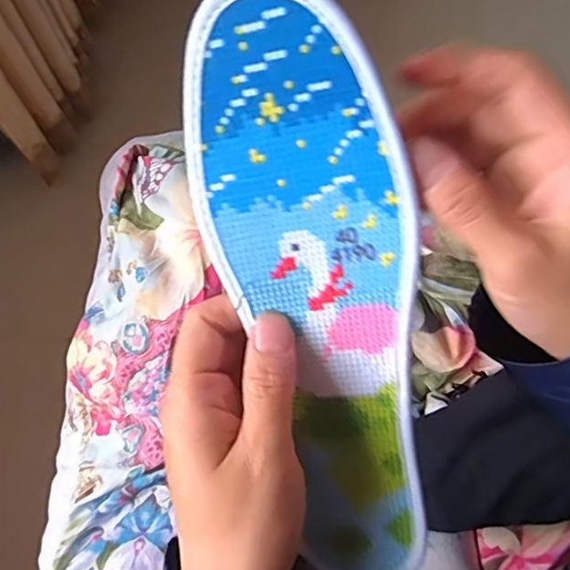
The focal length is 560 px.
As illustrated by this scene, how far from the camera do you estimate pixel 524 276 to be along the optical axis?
190 millimetres

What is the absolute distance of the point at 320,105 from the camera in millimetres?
189

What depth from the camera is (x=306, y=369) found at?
9.01 inches

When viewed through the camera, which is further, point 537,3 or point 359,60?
point 537,3

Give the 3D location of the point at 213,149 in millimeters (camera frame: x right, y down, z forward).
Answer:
(-26, -49, 202)

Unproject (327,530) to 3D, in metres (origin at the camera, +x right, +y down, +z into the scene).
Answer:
(0.018, 0.107, 0.247)

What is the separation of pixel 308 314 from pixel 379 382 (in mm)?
39

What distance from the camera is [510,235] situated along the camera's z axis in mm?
188

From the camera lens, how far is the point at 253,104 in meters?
0.193

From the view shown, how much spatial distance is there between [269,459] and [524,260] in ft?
0.362

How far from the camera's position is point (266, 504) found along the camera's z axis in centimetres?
19.2

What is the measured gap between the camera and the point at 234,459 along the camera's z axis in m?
0.197

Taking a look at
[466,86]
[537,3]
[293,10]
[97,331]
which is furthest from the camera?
[537,3]

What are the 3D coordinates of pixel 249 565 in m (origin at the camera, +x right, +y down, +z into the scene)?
(-0.012, 0.094, 0.191)

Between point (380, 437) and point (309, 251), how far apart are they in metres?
0.081

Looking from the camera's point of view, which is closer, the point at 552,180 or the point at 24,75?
the point at 552,180

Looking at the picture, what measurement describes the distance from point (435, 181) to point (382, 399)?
0.088 m

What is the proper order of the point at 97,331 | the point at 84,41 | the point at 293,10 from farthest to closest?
the point at 84,41
the point at 97,331
the point at 293,10

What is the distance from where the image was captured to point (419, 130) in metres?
0.214

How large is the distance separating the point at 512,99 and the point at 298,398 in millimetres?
140

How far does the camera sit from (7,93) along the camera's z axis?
1069mm

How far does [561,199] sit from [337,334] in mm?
94

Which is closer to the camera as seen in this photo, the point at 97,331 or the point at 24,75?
the point at 97,331
